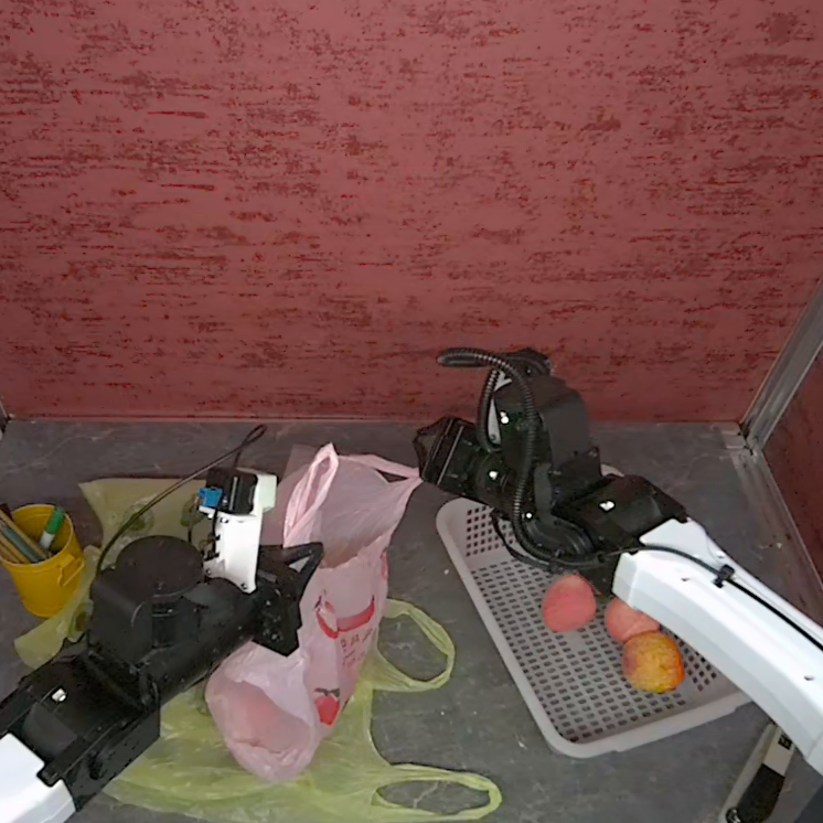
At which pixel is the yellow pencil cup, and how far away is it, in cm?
(50, 583), 95.5 cm
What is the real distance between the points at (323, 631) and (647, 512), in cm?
30.4
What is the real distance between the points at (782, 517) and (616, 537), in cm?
79.0
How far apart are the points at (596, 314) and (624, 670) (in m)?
0.483
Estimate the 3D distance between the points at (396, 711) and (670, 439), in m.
0.625
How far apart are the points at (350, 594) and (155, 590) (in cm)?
29.7
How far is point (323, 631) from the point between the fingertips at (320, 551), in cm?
8.2
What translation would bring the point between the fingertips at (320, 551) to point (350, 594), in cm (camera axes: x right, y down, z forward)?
2.7, 4.6, 7.0
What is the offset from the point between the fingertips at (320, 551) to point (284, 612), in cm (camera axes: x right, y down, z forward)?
-2.5, 4.1, -9.7
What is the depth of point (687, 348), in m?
1.158
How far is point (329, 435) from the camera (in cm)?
122.4
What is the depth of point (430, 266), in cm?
104.5
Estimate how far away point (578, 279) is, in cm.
106.0
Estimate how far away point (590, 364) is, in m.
1.173
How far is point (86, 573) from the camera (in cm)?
98.3
